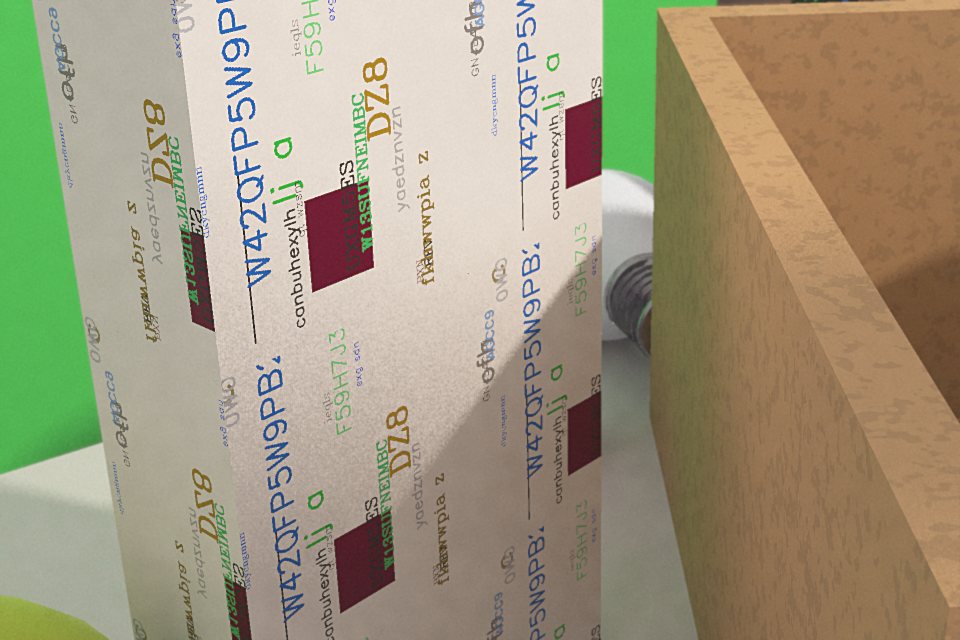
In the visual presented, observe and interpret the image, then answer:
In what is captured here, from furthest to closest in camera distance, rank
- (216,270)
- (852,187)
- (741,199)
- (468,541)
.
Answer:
(852,187) > (468,541) > (741,199) > (216,270)

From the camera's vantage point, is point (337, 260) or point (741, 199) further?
point (741, 199)

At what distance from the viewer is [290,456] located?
23.9cm

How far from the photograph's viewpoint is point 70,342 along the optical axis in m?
0.710

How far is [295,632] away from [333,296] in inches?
2.36

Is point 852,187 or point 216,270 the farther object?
point 852,187

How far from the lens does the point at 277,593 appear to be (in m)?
0.246

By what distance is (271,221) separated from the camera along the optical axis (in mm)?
223

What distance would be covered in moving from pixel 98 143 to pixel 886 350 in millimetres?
122

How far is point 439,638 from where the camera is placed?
282mm

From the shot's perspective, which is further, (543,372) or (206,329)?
(543,372)

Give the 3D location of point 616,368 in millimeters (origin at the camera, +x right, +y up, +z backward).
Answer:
(43, -15, -458)

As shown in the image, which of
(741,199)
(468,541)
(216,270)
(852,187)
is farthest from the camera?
(852,187)

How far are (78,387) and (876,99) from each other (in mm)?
465

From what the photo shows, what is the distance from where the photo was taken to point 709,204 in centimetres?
29.5

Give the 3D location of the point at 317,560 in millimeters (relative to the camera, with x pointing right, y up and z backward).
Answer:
(-28, -41, -251)

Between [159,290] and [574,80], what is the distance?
8.7 cm

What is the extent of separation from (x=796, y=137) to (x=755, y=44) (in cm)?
2.8

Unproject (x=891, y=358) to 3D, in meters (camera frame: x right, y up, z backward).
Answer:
(0.054, -0.005, -0.191)

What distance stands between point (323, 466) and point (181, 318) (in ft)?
0.122

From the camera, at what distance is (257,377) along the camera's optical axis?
229mm

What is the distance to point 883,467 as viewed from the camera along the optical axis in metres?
0.166

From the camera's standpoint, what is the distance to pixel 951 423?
175mm
